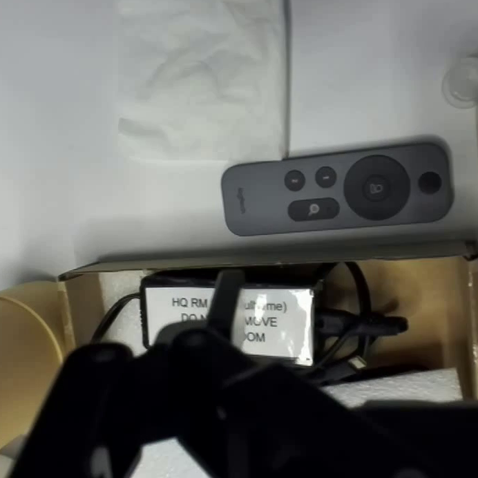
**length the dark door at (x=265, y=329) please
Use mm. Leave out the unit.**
not visible

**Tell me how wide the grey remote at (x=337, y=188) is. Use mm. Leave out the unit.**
47

